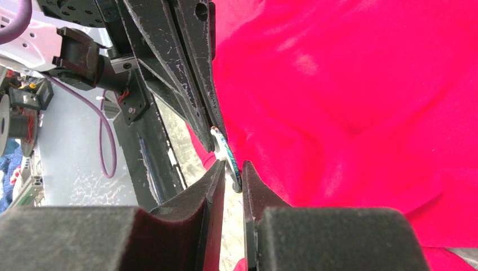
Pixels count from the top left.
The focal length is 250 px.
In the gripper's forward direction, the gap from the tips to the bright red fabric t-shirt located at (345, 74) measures 0.15 m.
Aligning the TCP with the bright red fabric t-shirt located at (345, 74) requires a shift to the right.
